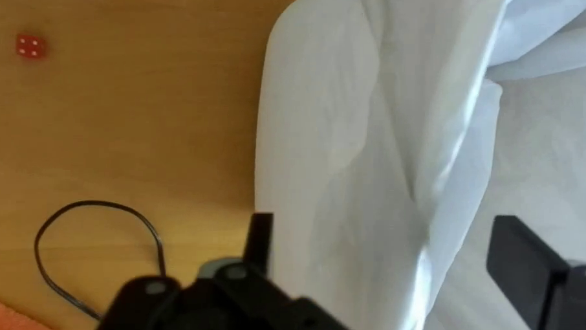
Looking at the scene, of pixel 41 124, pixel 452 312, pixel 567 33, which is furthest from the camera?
pixel 41 124

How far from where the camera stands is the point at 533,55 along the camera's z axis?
0.824 ft

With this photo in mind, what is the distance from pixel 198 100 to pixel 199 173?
2.48 inches

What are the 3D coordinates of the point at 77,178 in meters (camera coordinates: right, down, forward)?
(-0.170, 0.011, 0.376)

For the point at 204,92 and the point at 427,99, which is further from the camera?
the point at 204,92

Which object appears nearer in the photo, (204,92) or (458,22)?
(458,22)

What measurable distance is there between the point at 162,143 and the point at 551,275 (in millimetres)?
324

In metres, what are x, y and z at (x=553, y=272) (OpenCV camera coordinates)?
(0.069, 0.029, 0.125)

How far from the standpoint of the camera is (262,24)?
1.300 ft

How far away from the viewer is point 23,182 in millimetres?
363

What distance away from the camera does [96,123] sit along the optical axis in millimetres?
371

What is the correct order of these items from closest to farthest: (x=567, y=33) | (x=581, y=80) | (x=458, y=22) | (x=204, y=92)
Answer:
(x=458, y=22) → (x=567, y=33) → (x=581, y=80) → (x=204, y=92)

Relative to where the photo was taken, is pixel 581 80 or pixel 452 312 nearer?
pixel 581 80

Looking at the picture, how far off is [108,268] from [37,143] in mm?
119

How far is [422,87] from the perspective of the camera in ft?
0.448

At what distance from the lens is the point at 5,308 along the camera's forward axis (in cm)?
37.4

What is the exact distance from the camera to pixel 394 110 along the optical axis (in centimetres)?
14.8

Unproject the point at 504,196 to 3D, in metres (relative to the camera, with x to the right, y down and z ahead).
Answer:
(0.147, 0.022, 0.328)

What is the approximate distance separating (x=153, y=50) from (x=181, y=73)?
0.027 metres

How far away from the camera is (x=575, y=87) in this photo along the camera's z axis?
298 mm

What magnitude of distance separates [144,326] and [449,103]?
93 mm

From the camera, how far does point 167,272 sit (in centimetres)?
42.5

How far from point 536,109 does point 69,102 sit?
0.333m
